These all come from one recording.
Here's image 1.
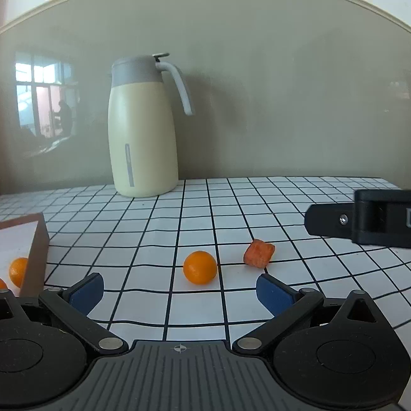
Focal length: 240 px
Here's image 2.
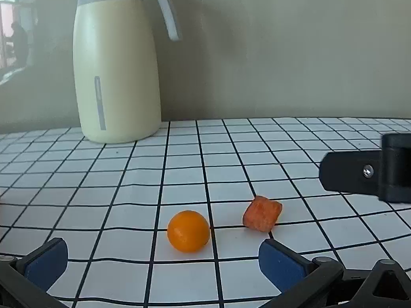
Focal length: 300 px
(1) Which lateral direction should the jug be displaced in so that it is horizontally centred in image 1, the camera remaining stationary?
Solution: Right
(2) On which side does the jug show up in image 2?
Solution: Left
